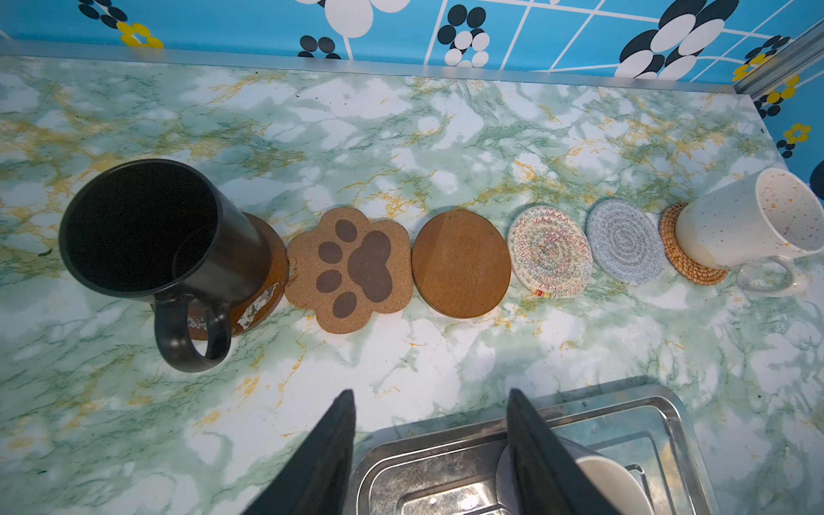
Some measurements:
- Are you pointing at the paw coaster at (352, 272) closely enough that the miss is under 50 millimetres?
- No
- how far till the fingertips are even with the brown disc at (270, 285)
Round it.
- Something like 16 centimetres.
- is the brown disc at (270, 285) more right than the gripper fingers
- No
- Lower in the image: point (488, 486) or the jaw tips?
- In the image, point (488, 486) appears lower than the jaw tips.
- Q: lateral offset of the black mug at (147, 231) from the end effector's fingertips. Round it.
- I'd say 21 centimetres left.
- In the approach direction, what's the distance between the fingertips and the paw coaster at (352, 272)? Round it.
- Approximately 18 centimetres.
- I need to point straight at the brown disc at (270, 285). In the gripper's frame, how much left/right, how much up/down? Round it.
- Move 14 centimetres left and 7 centimetres down.
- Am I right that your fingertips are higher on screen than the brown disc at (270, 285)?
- No.
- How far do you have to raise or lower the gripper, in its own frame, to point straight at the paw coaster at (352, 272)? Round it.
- You'd move 7 centimetres down.
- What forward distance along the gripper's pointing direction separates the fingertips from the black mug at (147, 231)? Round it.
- 13 centimetres or so.
